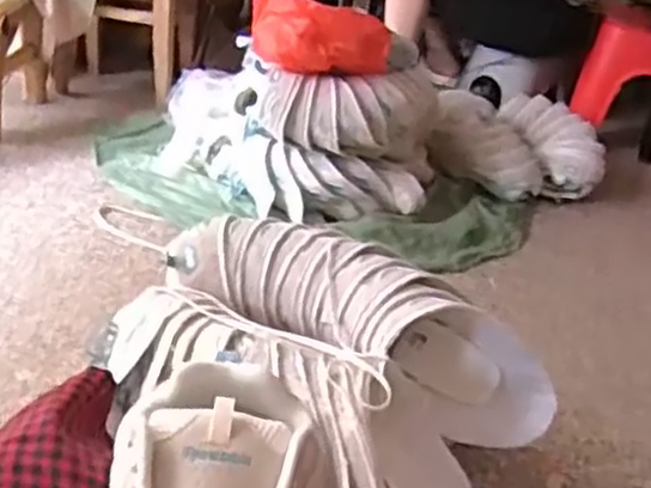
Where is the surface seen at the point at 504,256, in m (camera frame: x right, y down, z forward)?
(0.343, 0.024, 1.629)

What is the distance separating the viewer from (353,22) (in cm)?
145.1

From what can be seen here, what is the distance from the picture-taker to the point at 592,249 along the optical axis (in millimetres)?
1677

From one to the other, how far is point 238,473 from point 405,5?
1755mm

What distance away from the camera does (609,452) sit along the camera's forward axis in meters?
1.194

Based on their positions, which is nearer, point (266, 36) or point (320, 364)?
point (320, 364)

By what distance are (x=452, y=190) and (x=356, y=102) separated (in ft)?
1.199

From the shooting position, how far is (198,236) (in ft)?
3.446

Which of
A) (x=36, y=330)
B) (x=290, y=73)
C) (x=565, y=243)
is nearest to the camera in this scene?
(x=36, y=330)

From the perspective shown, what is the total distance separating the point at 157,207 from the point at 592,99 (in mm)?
1171

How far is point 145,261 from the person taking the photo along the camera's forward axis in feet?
4.794

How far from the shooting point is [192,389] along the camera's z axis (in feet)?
1.574

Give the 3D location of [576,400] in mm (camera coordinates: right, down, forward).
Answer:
(380, 237, 1302)

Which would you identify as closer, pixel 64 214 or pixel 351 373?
pixel 351 373

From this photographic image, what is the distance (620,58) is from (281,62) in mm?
984

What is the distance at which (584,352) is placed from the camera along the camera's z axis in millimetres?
1392

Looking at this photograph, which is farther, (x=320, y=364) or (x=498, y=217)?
(x=498, y=217)

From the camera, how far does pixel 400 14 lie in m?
2.053

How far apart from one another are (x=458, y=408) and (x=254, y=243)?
32.1cm

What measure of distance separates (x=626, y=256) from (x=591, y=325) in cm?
26.7

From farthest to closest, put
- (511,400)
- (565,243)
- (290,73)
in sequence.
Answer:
(565,243) → (290,73) → (511,400)

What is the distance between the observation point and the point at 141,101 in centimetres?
220.6

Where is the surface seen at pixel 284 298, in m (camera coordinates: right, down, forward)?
(-0.052, 0.067, 1.032)
